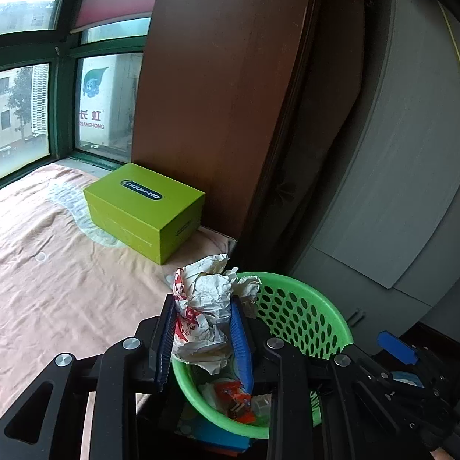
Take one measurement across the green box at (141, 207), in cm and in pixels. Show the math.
Physical span ≈ 15.6 cm
Endpoints: (120, 240), (162, 175)
Apparent span = √((162 − 120)² + (240 − 175)²) = 77 px
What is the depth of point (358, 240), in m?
0.569
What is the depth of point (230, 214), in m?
0.469
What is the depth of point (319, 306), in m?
0.335
